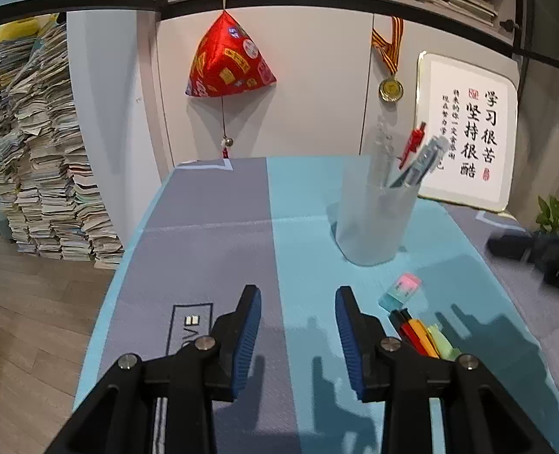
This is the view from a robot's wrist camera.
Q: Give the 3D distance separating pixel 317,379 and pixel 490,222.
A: 34.3 cm
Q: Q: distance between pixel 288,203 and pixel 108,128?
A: 54.3 cm
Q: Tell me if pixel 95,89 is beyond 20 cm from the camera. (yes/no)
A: yes
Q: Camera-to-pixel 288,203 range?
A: 35.1 cm
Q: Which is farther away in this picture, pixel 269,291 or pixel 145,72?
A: pixel 145,72
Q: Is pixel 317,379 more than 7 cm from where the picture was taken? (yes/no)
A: yes
